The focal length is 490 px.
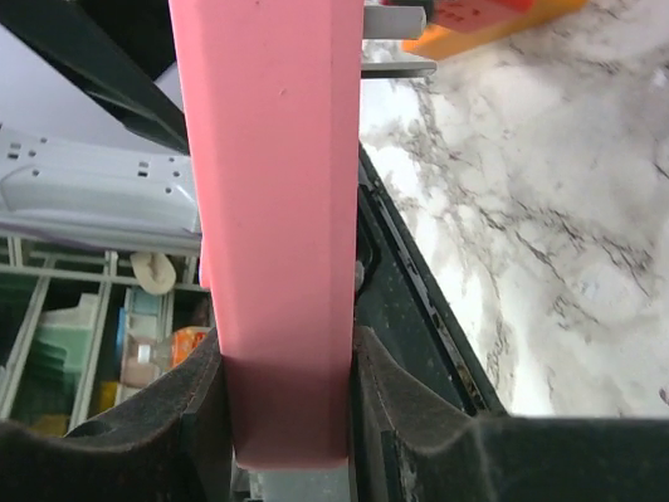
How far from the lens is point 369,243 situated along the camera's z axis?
1.537 feet

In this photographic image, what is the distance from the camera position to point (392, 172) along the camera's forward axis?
45.3 cm

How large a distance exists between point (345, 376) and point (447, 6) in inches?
8.79

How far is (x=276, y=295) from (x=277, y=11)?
0.052 m

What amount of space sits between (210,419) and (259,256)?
0.034m

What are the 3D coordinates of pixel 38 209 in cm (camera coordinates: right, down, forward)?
(-26.3, -3.7, 43.0)

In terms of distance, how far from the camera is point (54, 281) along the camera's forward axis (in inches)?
103.92

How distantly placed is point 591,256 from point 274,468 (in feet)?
0.611

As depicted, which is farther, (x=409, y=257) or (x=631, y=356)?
(x=409, y=257)

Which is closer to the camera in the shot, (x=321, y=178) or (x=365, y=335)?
(x=321, y=178)

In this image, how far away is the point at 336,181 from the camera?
0.300 feet

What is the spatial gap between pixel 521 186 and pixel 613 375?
0.386ft

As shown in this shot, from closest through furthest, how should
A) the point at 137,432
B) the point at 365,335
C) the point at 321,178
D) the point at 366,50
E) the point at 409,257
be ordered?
1. the point at 137,432
2. the point at 321,178
3. the point at 365,335
4. the point at 409,257
5. the point at 366,50

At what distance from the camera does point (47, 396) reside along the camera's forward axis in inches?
93.09

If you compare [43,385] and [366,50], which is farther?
[43,385]

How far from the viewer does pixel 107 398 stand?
230.5 cm

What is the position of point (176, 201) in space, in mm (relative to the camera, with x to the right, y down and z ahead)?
(-145, -45, 451)

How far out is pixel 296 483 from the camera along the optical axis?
607 millimetres

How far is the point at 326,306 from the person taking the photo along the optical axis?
104 millimetres

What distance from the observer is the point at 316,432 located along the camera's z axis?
0.392 ft

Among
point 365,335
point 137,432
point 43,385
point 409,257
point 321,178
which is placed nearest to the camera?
point 137,432

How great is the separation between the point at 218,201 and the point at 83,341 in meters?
2.684

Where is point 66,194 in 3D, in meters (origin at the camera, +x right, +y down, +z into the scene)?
(-0.235, -0.049, 0.425)
